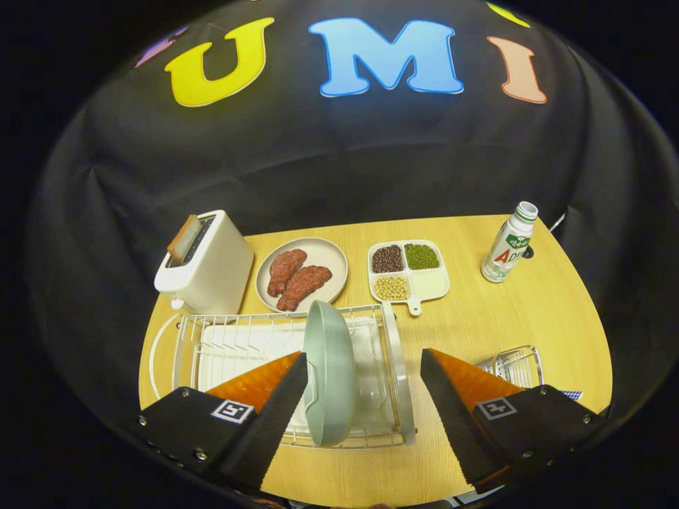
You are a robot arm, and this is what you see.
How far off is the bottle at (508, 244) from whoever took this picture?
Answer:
The estimated depth of the bottle at (508, 244) from the camera is 31.2 cm.
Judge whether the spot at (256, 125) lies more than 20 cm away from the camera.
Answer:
yes
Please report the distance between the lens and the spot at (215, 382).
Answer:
From the viewpoint of this photo, the spot at (215, 382) is 32.5 cm away.
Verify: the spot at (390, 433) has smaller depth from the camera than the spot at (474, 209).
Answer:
yes
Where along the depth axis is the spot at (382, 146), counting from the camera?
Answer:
The camera is separated from the spot at (382, 146) by 50.8 cm.
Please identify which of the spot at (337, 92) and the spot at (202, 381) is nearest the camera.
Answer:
Comparing the spot at (337, 92) with the spot at (202, 381), the nearer to the camera is the spot at (202, 381).
